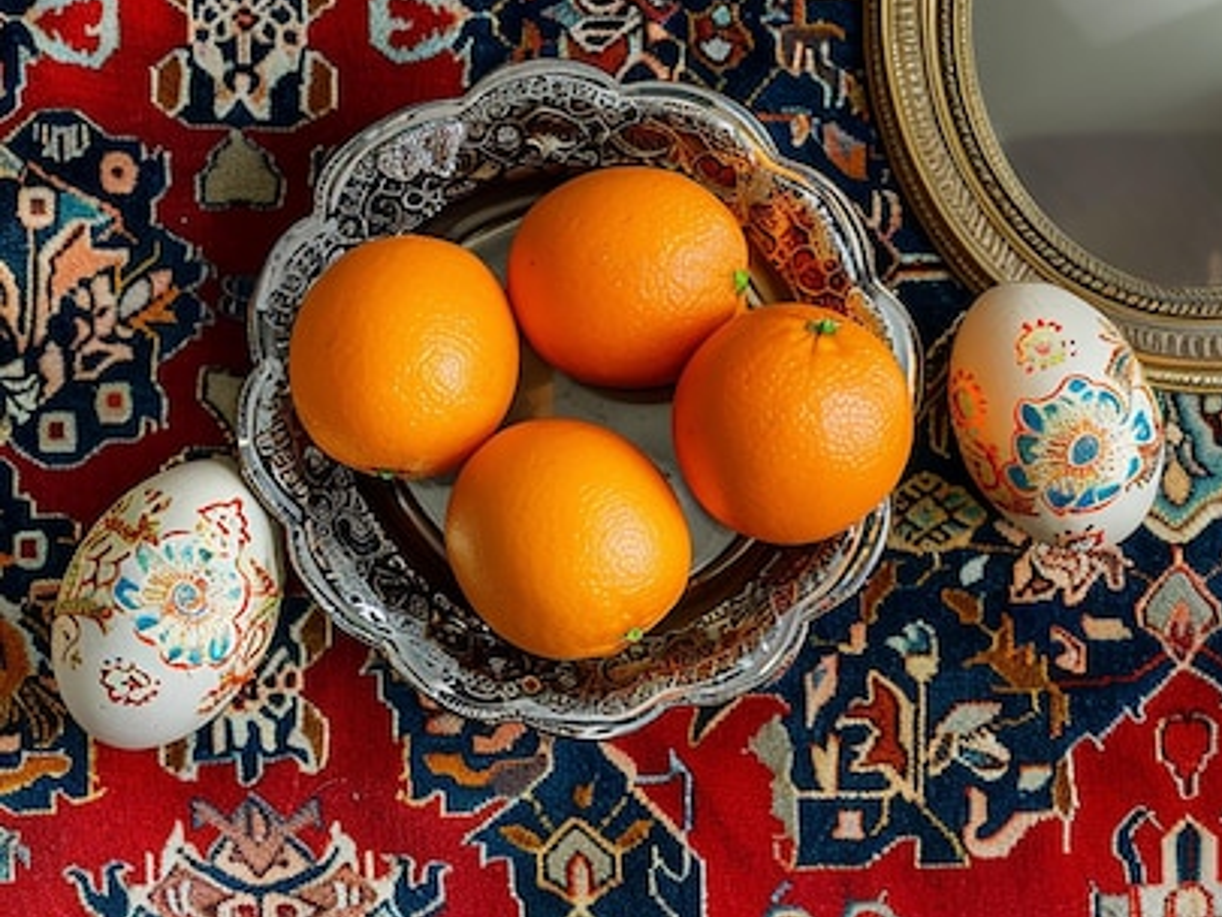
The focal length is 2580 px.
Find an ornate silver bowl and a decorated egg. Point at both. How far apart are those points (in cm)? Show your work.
Ornate silver bowl: pixel (402, 520), depth ≈ 80.2 cm
Decorated egg: pixel (167, 607), depth ≈ 76.0 cm
Offset across the image ≈ 6.5 cm
Depth offset = 80.2 - 76.0 = 4.2 cm
Straight-line distance = √(offset across the image² + depth offset²) = √(6.5² + 4.2²) = 7.7 cm
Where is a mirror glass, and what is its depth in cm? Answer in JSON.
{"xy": [1190, 22], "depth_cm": 84.4}
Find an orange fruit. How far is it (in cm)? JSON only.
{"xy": [565, 538], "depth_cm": 73.0}
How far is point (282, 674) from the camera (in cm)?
82.4
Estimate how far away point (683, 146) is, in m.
0.802
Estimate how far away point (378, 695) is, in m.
0.827
